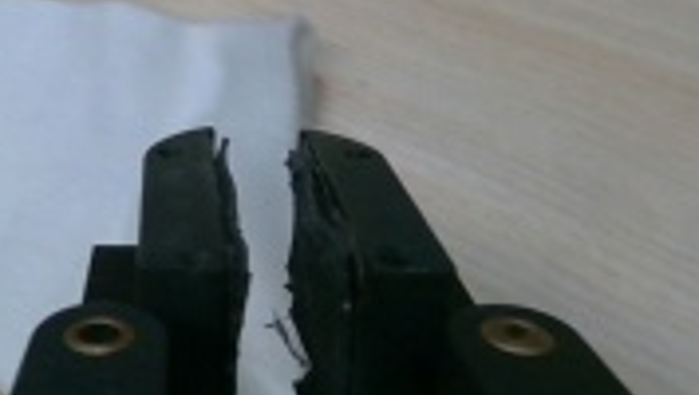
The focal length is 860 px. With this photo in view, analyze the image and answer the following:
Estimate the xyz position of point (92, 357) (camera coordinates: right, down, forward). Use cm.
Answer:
(-1.9, 1.2, 6.2)

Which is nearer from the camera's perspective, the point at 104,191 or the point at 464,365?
the point at 464,365

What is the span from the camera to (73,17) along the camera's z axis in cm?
18.1

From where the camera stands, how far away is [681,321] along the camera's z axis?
5.73 inches

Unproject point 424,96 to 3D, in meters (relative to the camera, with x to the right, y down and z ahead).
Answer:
(0.013, -0.019, 0.166)

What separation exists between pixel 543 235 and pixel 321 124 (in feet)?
0.14

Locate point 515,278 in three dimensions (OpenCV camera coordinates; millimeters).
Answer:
(26, 13, 150)

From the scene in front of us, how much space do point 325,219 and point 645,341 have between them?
0.08 m

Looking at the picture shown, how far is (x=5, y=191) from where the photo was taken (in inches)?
6.43

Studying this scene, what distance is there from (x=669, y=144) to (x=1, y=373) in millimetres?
123

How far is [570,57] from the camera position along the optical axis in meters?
0.17

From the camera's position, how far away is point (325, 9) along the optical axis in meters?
0.18

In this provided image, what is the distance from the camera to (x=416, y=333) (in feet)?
0.24

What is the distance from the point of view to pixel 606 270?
5.90 inches

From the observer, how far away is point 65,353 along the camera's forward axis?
0.06m

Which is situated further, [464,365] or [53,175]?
[53,175]

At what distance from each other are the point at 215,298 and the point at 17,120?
11.6cm

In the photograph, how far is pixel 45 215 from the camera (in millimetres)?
160

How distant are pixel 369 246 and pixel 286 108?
0.09 metres
